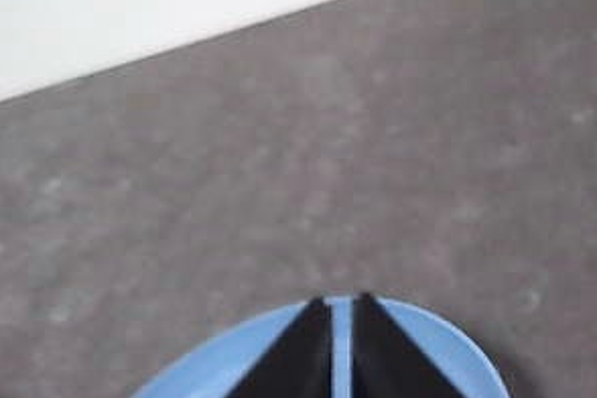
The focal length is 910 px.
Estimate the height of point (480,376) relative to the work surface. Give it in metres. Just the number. 0.023
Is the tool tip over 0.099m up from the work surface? yes
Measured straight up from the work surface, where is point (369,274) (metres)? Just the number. 0.000
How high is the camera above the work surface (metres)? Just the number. 0.288
